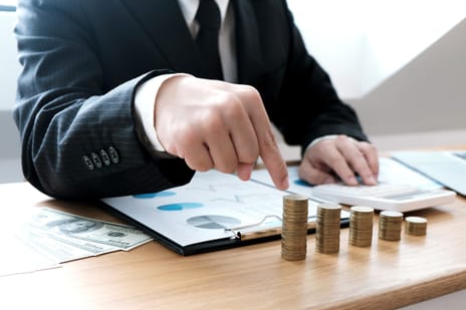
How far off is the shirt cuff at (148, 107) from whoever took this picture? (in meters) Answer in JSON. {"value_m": 0.835}
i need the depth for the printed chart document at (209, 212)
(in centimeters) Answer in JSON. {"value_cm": 92.2}
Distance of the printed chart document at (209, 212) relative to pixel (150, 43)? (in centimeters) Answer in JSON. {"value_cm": 34.2}
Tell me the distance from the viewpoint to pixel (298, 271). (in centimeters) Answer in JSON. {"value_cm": 78.8}
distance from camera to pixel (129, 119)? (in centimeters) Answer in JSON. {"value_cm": 85.5}
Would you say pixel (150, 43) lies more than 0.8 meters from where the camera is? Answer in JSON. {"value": true}
